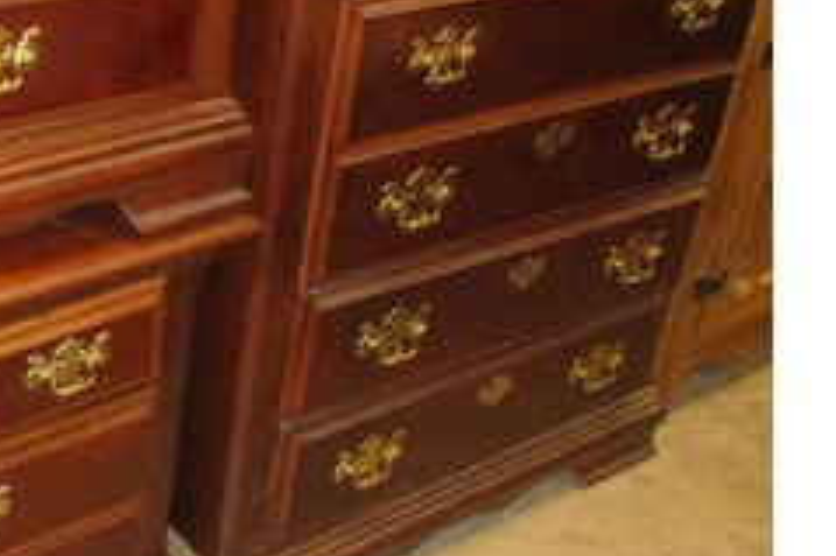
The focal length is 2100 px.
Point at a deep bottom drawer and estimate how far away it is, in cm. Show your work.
Location: (463, 421)
Edge pixels: (281, 505), (659, 333)
Span in the image = sqrt((659 - 281)^2 + (505 - 333)^2) = 415 px
True span ≈ 54.7 cm
Depth = focal length * true span / span in the image = 2100 * 54.7 / 415 = 276.8 cm
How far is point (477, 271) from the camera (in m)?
2.632
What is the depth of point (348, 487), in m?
2.666
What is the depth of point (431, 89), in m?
2.414
